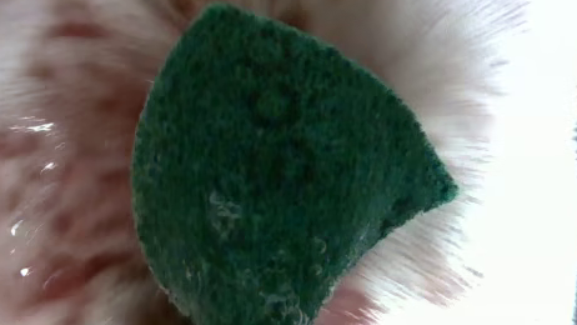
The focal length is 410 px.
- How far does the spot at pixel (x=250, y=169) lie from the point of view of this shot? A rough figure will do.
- around 7 cm
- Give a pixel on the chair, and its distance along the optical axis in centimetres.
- not in this picture
